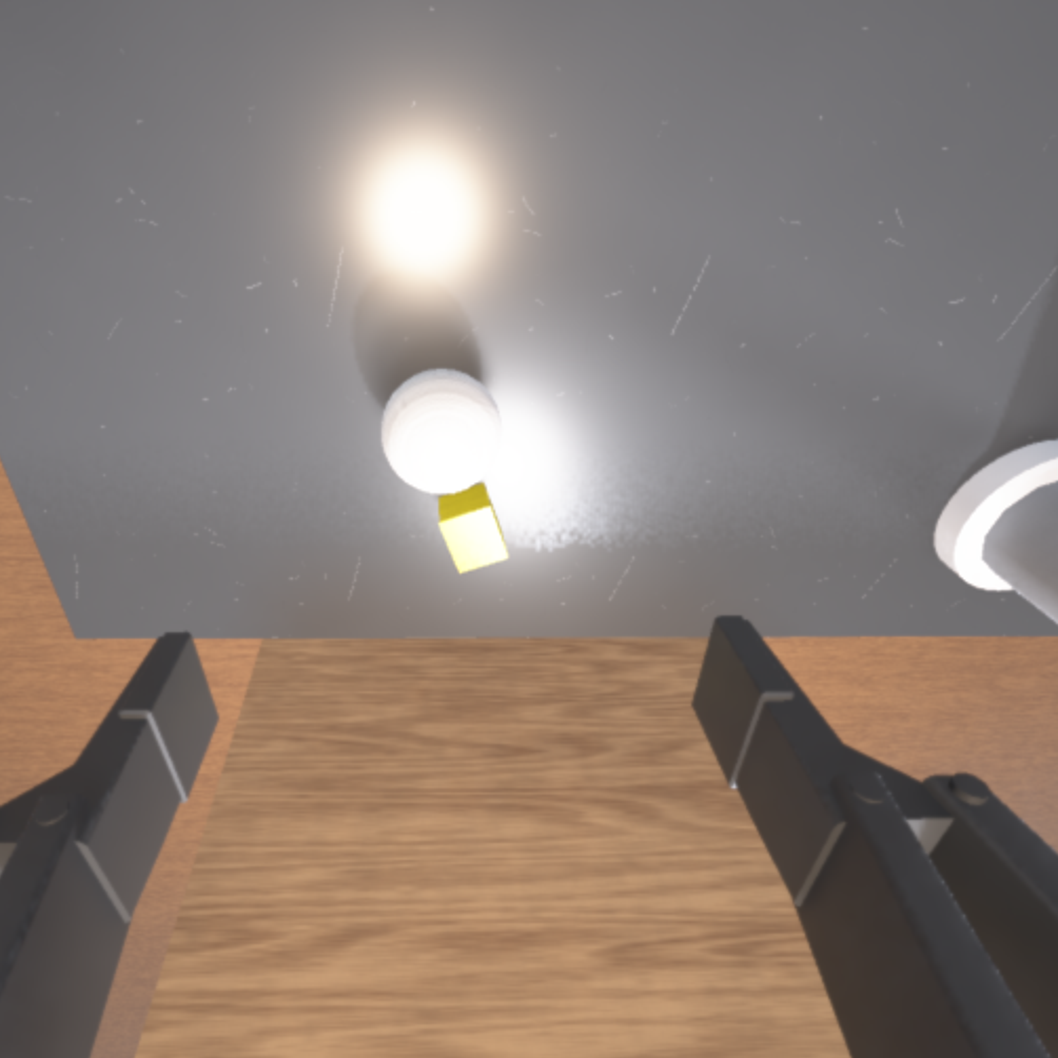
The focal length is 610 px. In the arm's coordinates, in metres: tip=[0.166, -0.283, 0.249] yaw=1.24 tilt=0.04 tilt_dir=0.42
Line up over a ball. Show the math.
Ball: at (441, 430)
Going straight down, the gripper lands at: (435, 413)
Error right in the picture ~ 0.002 m
Error up in the picture ~ -0.006 m
Picture right, in the arm's axes = (cos(yaw), sin(yaw)) = (cos(1.24), sin(1.24)) = (0.325, 0.946)
Picture up, in the arm's axes = (-sin(yaw), cos(yaw)) = (-0.946, 0.325)
Move = error right * picture right + error up * picture up = 0.002 * (0.325, 0.946) + (-0.006) * (-0.946, 0.325) = (0.006, 0.000) m
Goal = tip + move = (0.166, -0.283) + (0.006, 0.000) = (0.172, -0.283) m
Distance to move = sqrt(0.006**2 + 0.000**2) = 0.006 m
Already lined up (within 0.02 m)? 0.006 < 0.02, so yes
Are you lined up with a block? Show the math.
Block: at (471, 527)
Going straight down, the gripper lands at: (435, 413)
Error right in the picture ~ 0.016 m
Error up in the picture ~ -0.072 m
Picture right, in the arm's axes = (cos(yaw), sin(yaw)) = (cos(1.24), sin(1.24)) = (0.325, 0.946)
Picture up, in the arm's axes = (-sin(yaw), cos(yaw)) = (-0.946, 0.325)
Move = error right * picture right + error up * picture up = 0.016 * (0.325, 0.946) + (-0.072) * (-0.946, 0.325) = (0.073, -0.008) m
Goal = tip + move = (0.166, -0.283) + (0.073, -0.008) = (0.239, -0.291) m
Distance to move = sqrt(0.073**2 + (-0.008)**2) = 0.073 m
Lined up (within 0.02 m)? 0.073 >= 0.02, so no
